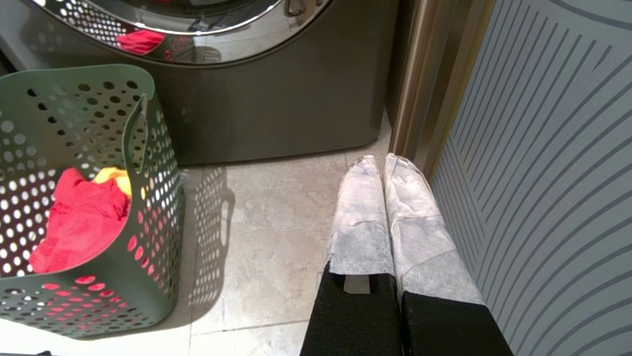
The distance from the camera to the green laundry basket located at (73, 108) comes out to 0.742 m.
The real-world distance between the spot at pixel (550, 99) and the green laundry basket located at (73, 108) is approximately 0.767 m.
The spot at pixel (581, 299) lies at roughly 0.229 m from the camera.
Measured from the camera, the farther of the spot at pixel (550, 99) and the spot at pixel (109, 136) is the spot at pixel (109, 136).
The camera sees the spot at pixel (88, 48) at a depth of 0.682 m.
The distance from the camera to the spot at pixel (381, 35) comes out to 0.713 m.
